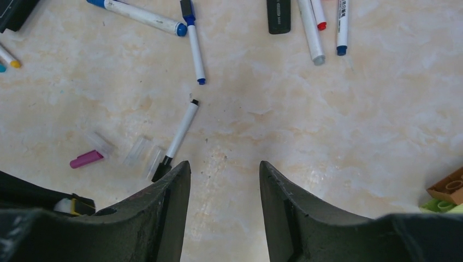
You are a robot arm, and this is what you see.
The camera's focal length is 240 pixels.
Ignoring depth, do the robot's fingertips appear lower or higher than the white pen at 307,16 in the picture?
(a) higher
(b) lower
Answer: (b) lower
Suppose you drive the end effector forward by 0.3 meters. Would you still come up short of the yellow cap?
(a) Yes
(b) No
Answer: (b) No
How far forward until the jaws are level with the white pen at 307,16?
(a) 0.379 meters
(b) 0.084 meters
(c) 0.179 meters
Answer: (c) 0.179 meters
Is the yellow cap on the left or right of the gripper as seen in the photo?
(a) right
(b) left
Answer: (b) left
